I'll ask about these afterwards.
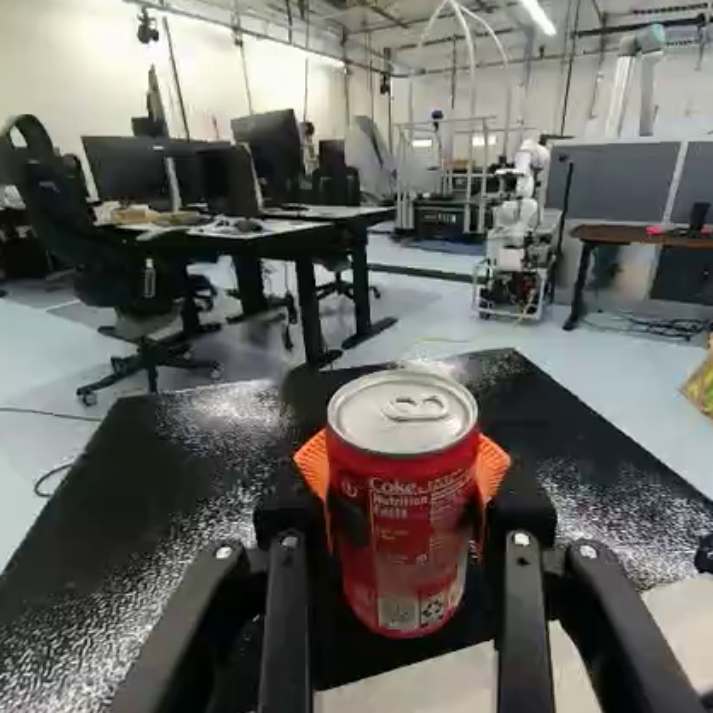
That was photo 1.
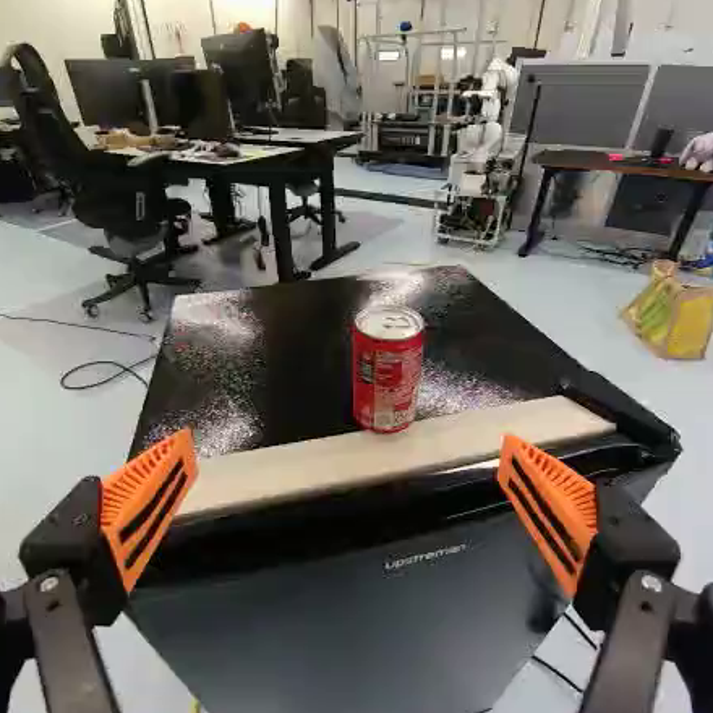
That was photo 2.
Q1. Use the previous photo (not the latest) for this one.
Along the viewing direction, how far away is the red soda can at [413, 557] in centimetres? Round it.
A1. 15 centimetres.

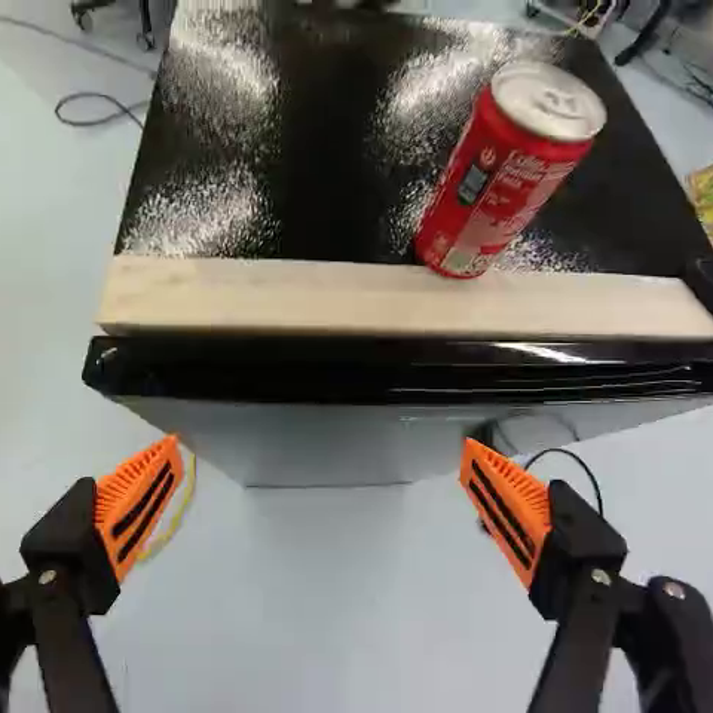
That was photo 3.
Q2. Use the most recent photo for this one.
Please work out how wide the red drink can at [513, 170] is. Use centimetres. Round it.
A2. 5 centimetres, roughly.

